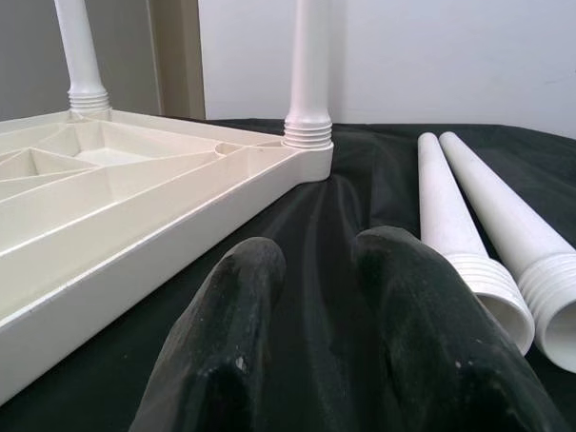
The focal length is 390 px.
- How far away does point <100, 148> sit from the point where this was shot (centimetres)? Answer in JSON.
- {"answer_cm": 43.5}
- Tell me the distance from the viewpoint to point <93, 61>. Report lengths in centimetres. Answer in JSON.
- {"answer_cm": 47.7}
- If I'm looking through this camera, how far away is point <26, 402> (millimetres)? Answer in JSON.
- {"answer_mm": 137}
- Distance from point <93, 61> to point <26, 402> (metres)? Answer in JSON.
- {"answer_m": 0.454}
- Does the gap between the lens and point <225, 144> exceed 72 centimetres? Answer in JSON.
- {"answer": false}
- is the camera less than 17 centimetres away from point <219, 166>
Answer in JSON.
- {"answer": false}
